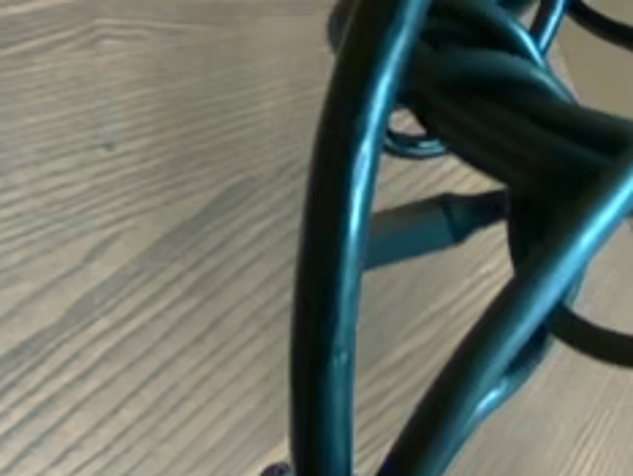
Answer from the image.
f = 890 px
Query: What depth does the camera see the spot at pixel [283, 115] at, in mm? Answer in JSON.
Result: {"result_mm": 491}
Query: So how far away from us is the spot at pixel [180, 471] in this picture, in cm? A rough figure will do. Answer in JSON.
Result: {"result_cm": 37}
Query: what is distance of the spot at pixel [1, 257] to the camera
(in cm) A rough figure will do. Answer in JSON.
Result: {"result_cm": 33}
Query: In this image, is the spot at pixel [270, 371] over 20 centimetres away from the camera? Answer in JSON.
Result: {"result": true}
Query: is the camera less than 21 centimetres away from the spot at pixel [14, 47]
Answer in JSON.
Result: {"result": false}
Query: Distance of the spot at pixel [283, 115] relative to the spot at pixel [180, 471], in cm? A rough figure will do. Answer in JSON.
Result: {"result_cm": 21}
